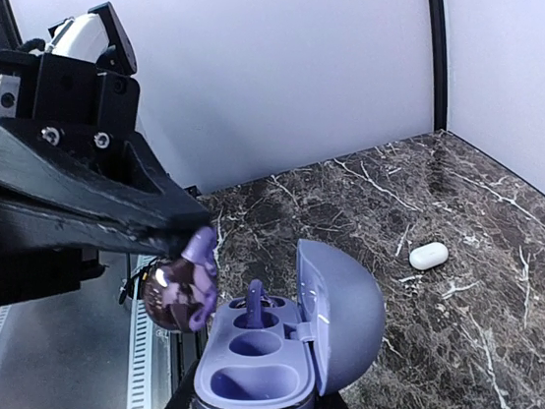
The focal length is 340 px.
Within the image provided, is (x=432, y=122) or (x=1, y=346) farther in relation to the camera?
(x=432, y=122)

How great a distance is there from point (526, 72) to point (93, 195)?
0.784 m

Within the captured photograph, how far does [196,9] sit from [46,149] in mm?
682

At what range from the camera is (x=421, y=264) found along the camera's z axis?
48.1 cm

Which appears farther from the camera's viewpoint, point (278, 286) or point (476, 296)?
point (278, 286)

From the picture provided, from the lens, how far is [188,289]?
0.245ft

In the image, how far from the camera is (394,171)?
2.396 feet

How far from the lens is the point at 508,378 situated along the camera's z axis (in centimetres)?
31.0

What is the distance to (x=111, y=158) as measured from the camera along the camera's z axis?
11.9 centimetres

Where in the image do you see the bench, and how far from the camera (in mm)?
(500,291), 415 mm

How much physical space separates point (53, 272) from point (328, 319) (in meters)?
0.113

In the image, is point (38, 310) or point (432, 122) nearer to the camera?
point (38, 310)

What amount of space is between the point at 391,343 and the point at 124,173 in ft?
1.317

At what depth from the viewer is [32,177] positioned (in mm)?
78

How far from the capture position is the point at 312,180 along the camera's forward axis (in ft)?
2.509

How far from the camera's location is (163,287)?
74mm

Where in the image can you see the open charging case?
[342,310]

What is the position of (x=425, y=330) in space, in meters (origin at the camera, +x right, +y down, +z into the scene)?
(0.208, 0.169, 0.402)

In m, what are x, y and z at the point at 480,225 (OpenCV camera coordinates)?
(0.379, 0.039, 0.534)
